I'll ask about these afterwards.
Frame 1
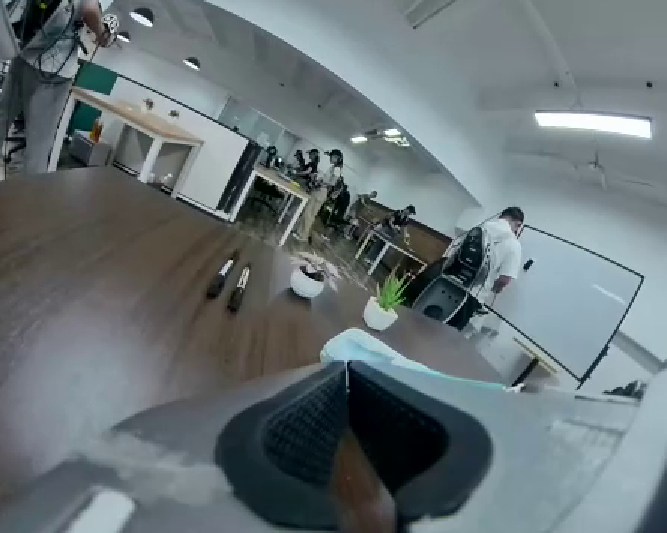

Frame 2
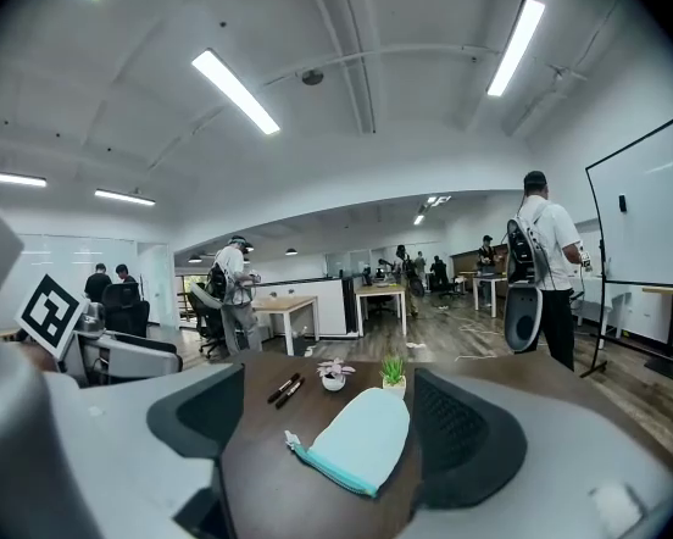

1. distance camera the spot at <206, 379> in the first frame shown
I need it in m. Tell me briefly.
Approximately 0.18 m.
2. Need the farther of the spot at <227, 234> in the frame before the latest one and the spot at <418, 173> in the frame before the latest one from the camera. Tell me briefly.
Farther: the spot at <418, 173> in the frame before the latest one
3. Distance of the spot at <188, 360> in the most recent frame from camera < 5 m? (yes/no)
Yes
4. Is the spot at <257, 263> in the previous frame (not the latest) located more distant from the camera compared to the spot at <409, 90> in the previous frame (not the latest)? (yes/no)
No
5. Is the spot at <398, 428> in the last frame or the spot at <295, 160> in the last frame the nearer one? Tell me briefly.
The spot at <398, 428> in the last frame, by the look of it.
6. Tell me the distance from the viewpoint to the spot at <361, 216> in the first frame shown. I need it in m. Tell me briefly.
Approximately 5.30 m.
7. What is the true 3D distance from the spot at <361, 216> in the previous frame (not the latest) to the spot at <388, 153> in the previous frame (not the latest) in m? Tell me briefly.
Estimated: 1.64 m.
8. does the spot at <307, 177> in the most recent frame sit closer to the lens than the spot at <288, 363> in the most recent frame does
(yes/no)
No
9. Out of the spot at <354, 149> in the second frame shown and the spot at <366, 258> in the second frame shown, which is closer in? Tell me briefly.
Going with the spot at <354, 149> in the second frame shown.
